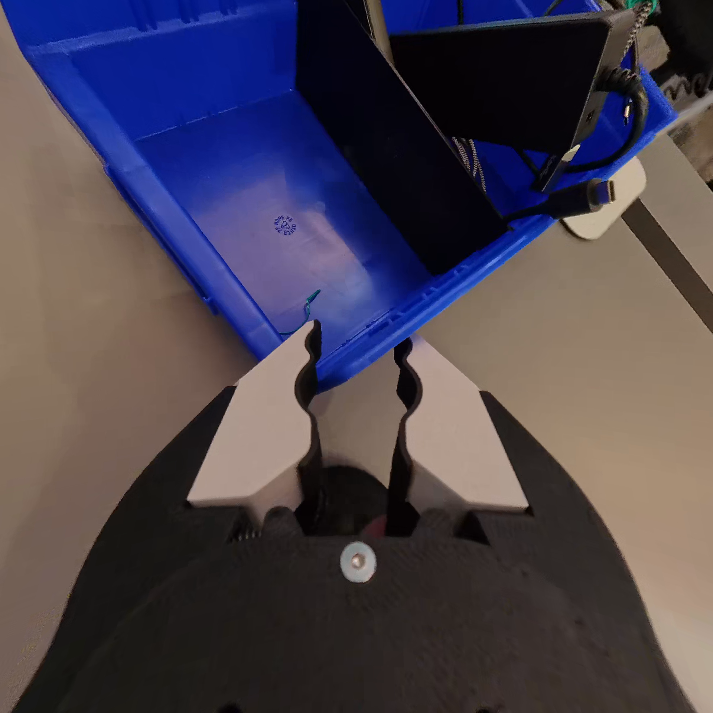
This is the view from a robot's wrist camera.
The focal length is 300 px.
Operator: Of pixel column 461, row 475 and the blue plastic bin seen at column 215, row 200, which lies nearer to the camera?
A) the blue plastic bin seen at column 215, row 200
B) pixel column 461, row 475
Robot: B) pixel column 461, row 475
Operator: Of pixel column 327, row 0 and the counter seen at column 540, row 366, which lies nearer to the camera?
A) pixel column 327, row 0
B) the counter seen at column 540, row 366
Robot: A) pixel column 327, row 0
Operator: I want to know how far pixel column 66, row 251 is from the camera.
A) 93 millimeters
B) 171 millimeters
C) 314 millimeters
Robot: B) 171 millimeters
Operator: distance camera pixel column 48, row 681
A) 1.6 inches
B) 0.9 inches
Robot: A) 1.6 inches
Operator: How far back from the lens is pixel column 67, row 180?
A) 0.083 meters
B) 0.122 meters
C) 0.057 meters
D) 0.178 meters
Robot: D) 0.178 meters
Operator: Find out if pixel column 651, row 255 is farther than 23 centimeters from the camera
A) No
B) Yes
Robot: B) Yes
